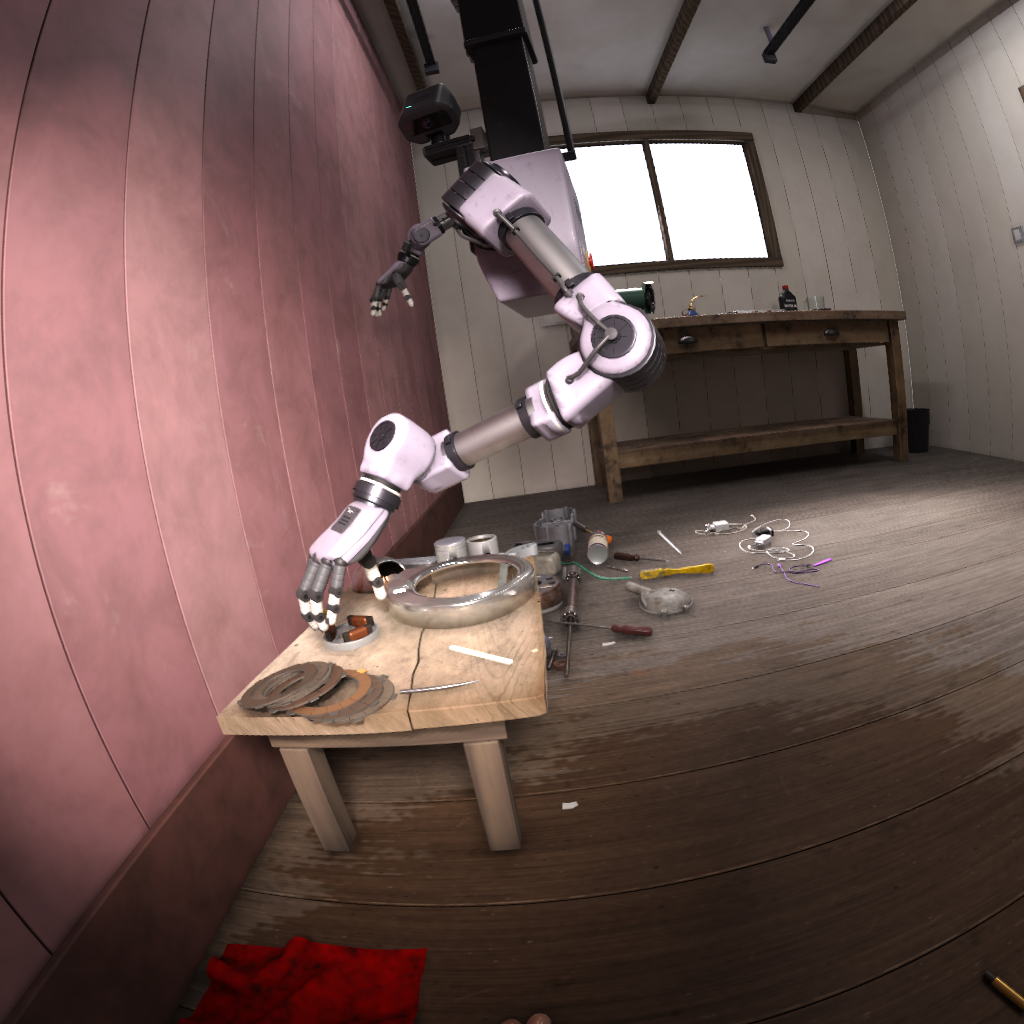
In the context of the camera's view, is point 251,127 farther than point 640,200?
No

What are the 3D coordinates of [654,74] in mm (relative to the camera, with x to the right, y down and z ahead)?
(854, -2622, 2345)

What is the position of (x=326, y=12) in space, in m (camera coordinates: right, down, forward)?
(-0.636, -1.712, 1.165)

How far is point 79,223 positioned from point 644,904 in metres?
0.983

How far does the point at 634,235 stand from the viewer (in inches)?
113.98

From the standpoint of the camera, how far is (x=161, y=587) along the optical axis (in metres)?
0.538

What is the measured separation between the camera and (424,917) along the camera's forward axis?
1.558 feet

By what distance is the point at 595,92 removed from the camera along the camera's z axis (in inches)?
101.38

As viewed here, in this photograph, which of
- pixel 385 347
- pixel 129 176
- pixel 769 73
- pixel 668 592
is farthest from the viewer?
pixel 769 73

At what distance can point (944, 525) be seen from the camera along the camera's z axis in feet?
4.536

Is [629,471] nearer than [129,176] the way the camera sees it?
No

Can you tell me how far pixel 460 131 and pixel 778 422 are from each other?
2715 millimetres

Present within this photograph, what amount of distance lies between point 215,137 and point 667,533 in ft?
5.885

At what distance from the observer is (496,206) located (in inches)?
25.50

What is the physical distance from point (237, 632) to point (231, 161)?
823 mm

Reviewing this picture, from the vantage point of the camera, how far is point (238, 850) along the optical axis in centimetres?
53.2

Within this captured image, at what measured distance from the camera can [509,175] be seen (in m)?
0.673

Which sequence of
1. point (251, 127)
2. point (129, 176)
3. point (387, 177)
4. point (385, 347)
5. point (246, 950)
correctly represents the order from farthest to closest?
1. point (387, 177)
2. point (385, 347)
3. point (251, 127)
4. point (129, 176)
5. point (246, 950)

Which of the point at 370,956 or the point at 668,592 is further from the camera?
the point at 668,592

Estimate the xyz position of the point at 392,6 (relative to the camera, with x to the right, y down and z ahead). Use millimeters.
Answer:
(-518, -2189, 1516)

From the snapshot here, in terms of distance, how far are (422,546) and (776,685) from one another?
4.470ft

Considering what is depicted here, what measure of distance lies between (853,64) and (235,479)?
386.0cm

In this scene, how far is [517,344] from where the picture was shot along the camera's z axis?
9.806 ft
